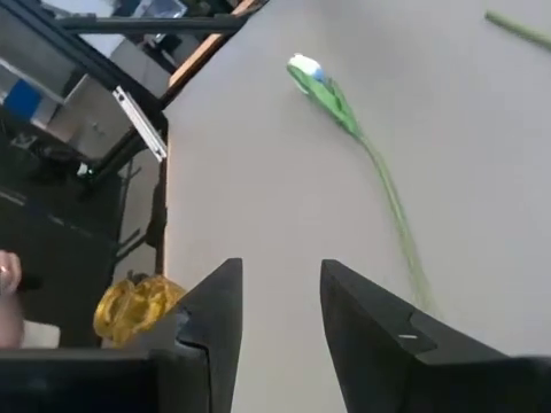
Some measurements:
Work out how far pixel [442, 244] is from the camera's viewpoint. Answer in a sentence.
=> Measured from the camera, pixel [442, 244] is 23.9 cm away.
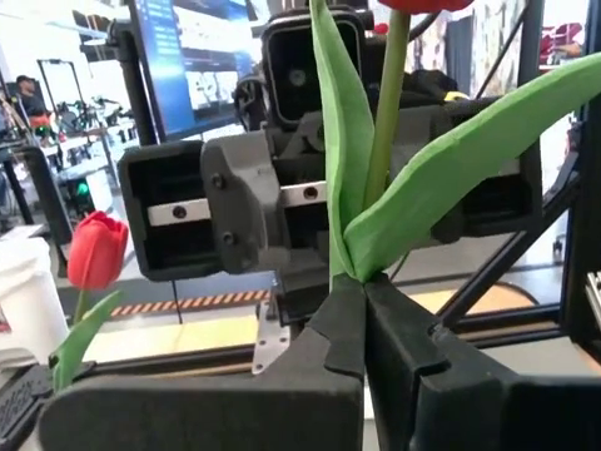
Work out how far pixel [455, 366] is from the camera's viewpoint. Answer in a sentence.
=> Measured from the camera, pixel [455, 366] is 5.9 cm away.
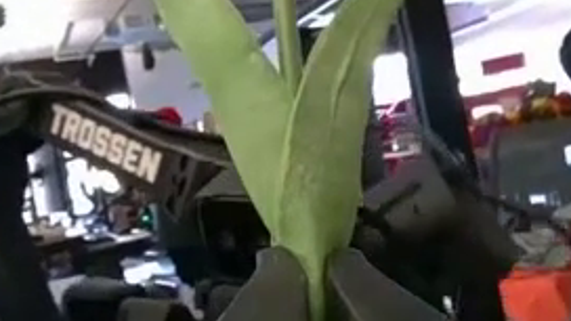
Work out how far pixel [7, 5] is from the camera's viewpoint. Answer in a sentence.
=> Measured from the camera, pixel [7, 5] is 462.6 cm away.
